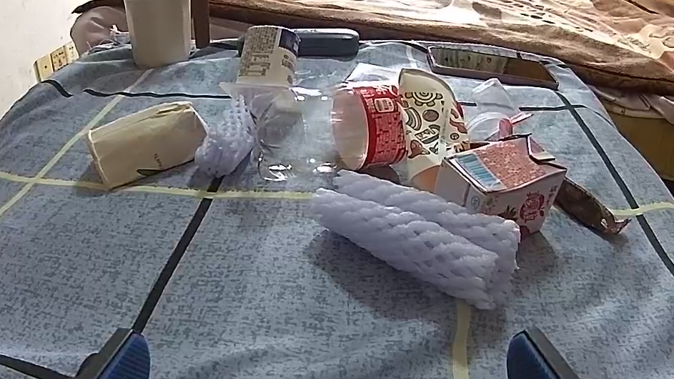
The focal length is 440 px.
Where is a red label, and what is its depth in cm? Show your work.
Location: (377, 129)
Endpoints: (375, 84), (385, 163)
Size in the image = √((385 − 375)² + (163 − 84)²) = 80 px
Real size ≈ 5.3 cm
Distance = focal length × real size ÷ size in the image = 440 × 5.3 ÷ 80 = 29.1 cm
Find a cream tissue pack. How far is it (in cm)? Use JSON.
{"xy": [146, 142], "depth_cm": 29.3}
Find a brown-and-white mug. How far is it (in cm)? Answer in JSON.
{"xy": [158, 11], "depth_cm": 44.7}
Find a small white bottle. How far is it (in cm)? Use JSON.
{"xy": [264, 53], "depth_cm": 33.3}
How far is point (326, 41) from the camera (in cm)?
50.0
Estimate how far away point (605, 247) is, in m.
0.237
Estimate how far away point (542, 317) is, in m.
0.198
